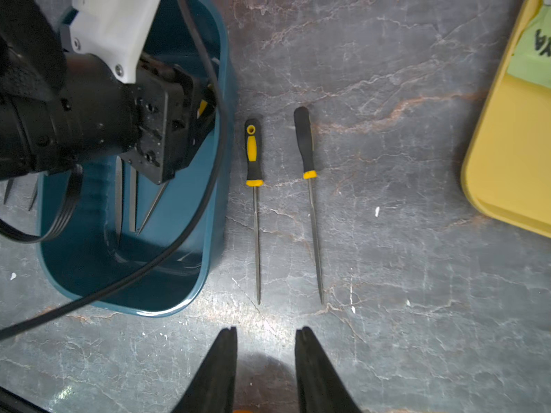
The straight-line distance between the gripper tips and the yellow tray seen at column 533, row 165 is 10.0 inches.
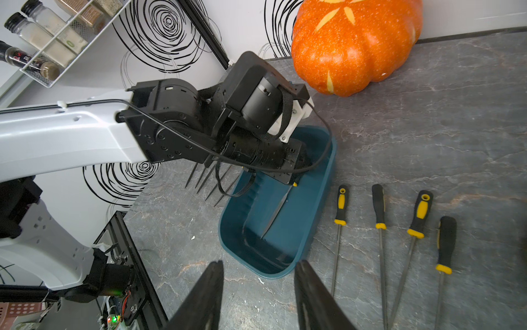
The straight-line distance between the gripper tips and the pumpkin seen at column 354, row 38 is 14.2 inches.
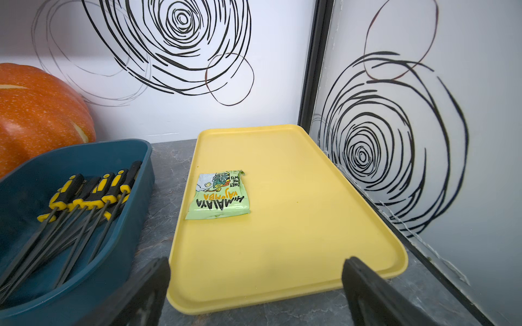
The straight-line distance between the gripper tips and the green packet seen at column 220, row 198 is 7.8 inches.
